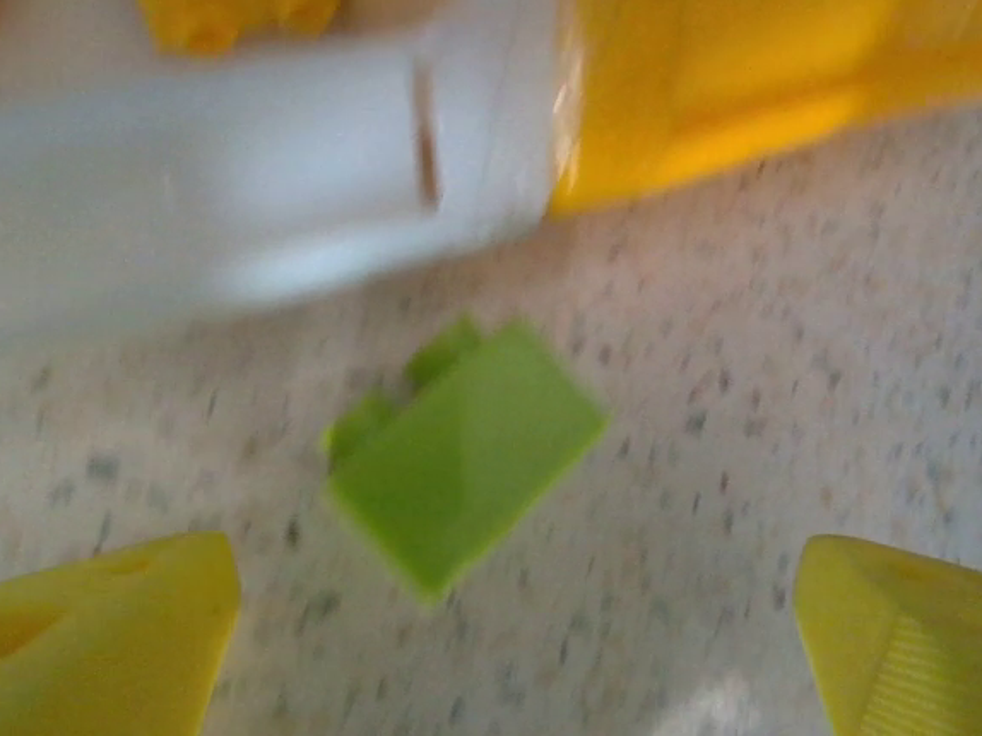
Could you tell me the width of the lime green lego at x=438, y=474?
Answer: I'd put it at 2 centimetres.
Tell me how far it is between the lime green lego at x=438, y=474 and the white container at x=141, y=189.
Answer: My estimate is 4 centimetres.
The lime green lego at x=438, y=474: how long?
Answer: Somewhere around 3 centimetres.
